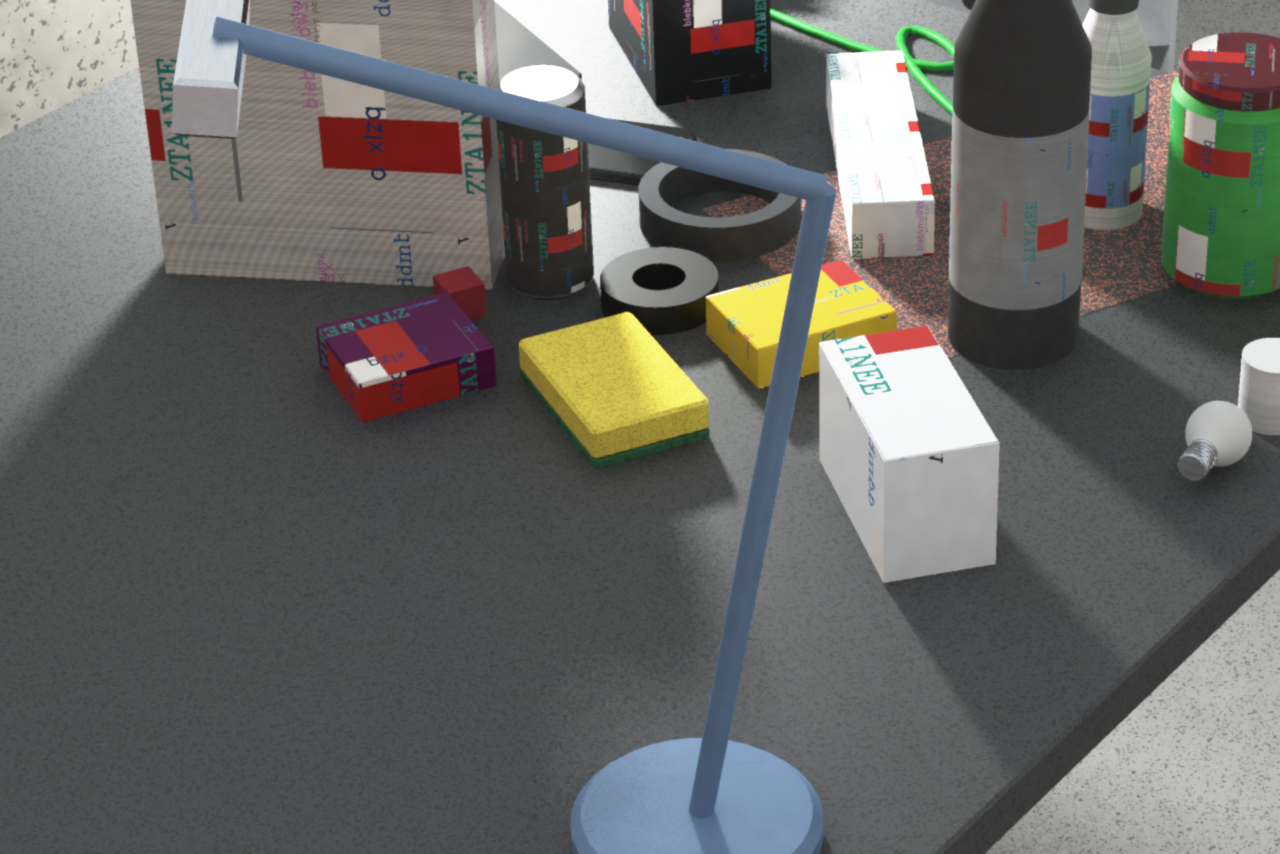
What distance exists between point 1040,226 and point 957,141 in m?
0.066

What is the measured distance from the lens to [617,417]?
1787mm

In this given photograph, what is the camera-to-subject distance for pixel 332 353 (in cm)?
185.8

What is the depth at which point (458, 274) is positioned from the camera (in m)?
1.928

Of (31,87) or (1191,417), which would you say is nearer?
(1191,417)

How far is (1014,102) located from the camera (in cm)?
176.9

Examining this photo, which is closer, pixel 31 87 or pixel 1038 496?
pixel 1038 496

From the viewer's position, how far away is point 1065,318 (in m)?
1.856

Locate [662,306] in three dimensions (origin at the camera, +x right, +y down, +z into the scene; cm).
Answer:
(1.3, -7.1, 189.8)

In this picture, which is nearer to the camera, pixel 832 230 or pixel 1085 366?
pixel 1085 366

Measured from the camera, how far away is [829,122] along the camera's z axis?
212.0cm

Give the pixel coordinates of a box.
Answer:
(406,356)

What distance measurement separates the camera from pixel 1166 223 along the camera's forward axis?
6.313 ft

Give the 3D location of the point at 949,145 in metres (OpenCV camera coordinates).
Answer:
(0.200, -0.182, 2.092)

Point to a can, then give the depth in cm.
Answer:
(545,192), 190.1 cm

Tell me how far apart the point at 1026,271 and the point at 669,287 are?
23.4 centimetres

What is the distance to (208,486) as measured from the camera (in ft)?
5.871

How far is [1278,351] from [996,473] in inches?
8.63

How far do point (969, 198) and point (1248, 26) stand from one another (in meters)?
2.620
